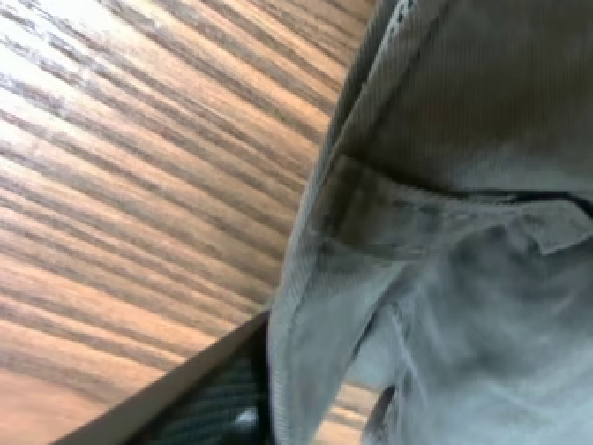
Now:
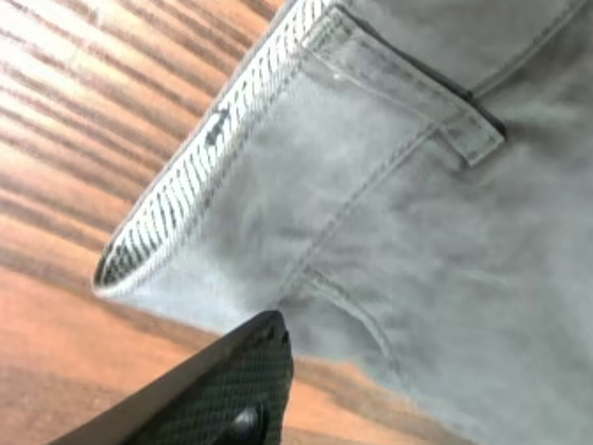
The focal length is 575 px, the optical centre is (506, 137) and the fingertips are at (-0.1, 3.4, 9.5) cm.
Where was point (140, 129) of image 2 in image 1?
[113, 219]
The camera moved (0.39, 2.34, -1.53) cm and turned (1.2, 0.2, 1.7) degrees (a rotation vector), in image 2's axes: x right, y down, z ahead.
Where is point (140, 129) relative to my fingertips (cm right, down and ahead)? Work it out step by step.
In image 1: (113, 219)
Lens distortion: small
With the camera's turn undone = (113, 219) rotated by (-1.2, -0.2, -1.7) degrees = (111, 243)
Shift in y = 243 − 129 = 114 px
Pixels from centre = 243 − 137 = 106 px
Depth = (focal length × move down − pixels from centre × move ahead) / shift = (575 × 2.34 − 106 × (-1.53)) / 114 = (1345.5 − (-162.18)) / 114 = 1507.68 / 114 = 13.2 cm
Right of the camera = (x − centre x) × depth / focal length = (140 − 506) × 13.2 / 575 = -8.4 cm
Down from the camera = (y − centre y) × depth / focal length = (129 − 137) × 13.2 / 575 = -0.2 cm
From the fingertips = (right, down, depth) − fingertips = (-8.4, -0.2, 13.2) − (-0.1, 3.4, 9.5) = (-8.3, -3.6, 3.7) cm
Between the fingers? no
